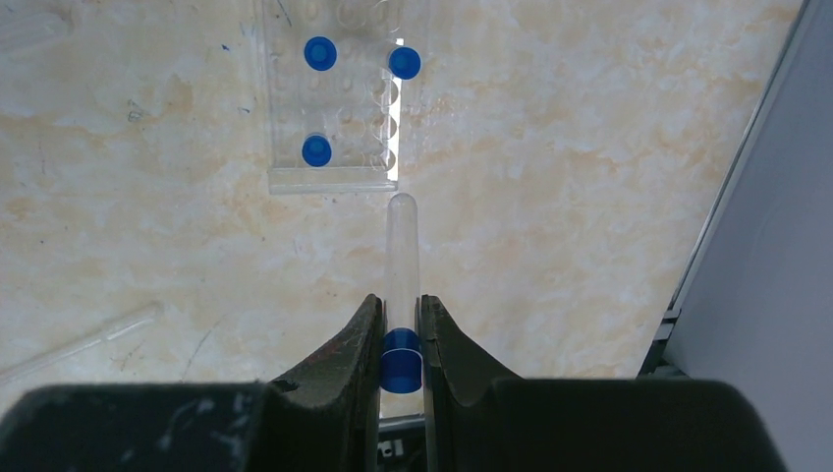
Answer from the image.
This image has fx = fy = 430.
1. If depth keying removed only the more distant of the tube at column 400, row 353 and the blue lid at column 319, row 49, would the blue lid stay in the picture?
(1) yes
(2) no
2
2. Suppose a haze effect is added that grows stronger toward the top of the picture; which of the blue lid or the tube looks hazier?
(1) the blue lid
(2) the tube
1
